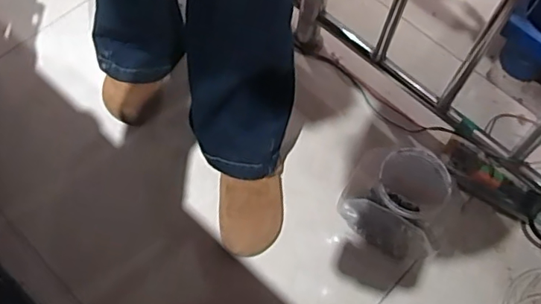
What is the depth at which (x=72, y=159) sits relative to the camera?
3.097 ft

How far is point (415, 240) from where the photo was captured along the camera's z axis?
88.4 centimetres

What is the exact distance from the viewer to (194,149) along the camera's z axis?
94.3 centimetres

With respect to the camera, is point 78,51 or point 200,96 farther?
point 78,51

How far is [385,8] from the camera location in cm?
109.0

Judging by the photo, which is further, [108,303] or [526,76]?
[526,76]

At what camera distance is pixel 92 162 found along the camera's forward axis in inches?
37.15

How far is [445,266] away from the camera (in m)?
0.880

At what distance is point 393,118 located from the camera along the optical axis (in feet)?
3.273

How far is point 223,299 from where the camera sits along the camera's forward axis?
2.775ft

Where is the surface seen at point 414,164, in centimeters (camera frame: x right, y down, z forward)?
(23.7, 2.0, 88.1)

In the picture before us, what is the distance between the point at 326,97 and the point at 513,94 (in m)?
0.368

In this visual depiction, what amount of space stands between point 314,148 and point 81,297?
46.0 cm

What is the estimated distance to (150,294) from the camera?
0.841 metres

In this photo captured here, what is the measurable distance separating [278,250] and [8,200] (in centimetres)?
46.3

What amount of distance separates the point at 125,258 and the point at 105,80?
1.049 feet

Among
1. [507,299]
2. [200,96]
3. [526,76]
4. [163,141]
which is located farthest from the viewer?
[526,76]

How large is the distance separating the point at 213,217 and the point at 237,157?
0.442ft

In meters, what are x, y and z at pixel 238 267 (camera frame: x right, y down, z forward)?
(-0.051, 0.187, 0.870)

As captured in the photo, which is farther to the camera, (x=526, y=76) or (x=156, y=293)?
(x=526, y=76)

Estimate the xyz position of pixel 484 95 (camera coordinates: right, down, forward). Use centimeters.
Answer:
(42.1, -11.2, 105.3)

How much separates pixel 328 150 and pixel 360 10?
0.329 m

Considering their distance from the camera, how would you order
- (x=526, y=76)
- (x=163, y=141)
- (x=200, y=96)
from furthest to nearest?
1. (x=526, y=76)
2. (x=163, y=141)
3. (x=200, y=96)
